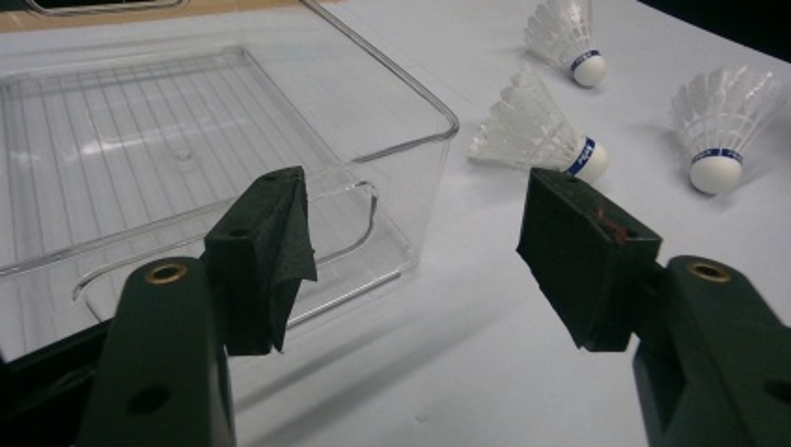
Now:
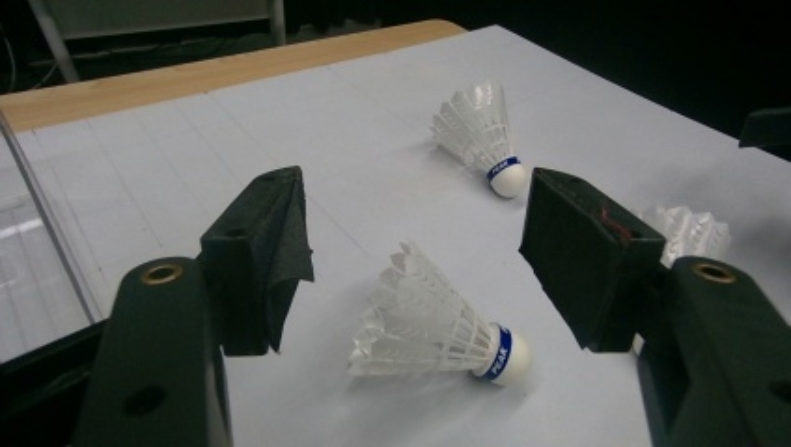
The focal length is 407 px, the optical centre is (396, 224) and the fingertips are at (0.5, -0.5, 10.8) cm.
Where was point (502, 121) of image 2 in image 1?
[589, 21]
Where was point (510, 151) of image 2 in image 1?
[593, 45]
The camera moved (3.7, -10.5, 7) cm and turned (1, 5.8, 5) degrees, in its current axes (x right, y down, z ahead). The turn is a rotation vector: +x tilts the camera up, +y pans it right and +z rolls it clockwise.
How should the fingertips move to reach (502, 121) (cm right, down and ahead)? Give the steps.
Match in image 1: (589, 21)
Lens distortion: small
Corrected for the turn = (589, 21) rotated by (-1, -5.8, -5) degrees = (522, 24)
Shift in y = 24 - 121 = -97 px
Pixels from centre = 24 - 224 = -200 px
Depth = (focal length · move down - pixels from centre · move ahead) / shift = (407 · (-10.5) - (-200) · 7) / (-97) = (-4273.5 - (-1400)) / (-97) = -2873.5 / (-97) = 29.6 cm
Right of the camera = (x - centre x) · depth / focal length = (502 - 396) · 29.6 / 407 = 7.7 cm
Down from the camera = (y - centre y) · depth / focal length = (121 - 224) · 29.6 / 407 = -7.5 cm
Offset = (right, down, depth) - fingertips = (7.7, -7.5, 29.6) - (0.5, -0.5, 10.8) = (7.2, -7.0, 18.8) cm
Between the fingers? no
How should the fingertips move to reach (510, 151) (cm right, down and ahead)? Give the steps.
Match in image 1: (593, 45)
Lens distortion: small
Corrected for the turn = (593, 45) rotated by (-1, -5.8, -5) degrees = (528, 46)
Shift in y = 46 - 151 = -105 px
Pixels from centre = 46 - 224 = -178 px
Depth = (focal length · move down - pixels from centre · move ahead) / shift = (407 · (-10.5) - (-178) · 7) / (-105) = (-4273.5 - (-1246)) / (-105) = -3027.5 / (-105) = 28.8 cm
Right of the camera = (x - centre x) · depth / focal length = (510 - 396) · 28.8 / 407 = 8.1 cm
Down from the camera = (y - centre y) · depth / focal length = (151 - 224) · 28.8 / 407 = -5.2 cm
Offset = (right, down, depth) - fingertips = (8.1, -5.2, 28.8) - (0.5, -0.5, 10.8) = (7.6, -4.7, 18.0) cm
Between the fingers? no
